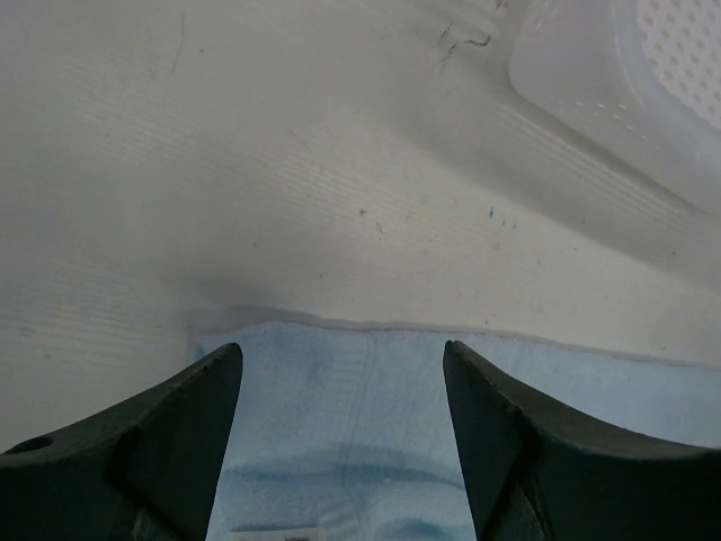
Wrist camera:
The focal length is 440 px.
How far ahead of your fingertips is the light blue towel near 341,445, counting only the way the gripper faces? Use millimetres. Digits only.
8
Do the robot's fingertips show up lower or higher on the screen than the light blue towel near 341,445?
higher
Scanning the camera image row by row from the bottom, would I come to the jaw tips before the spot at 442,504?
no
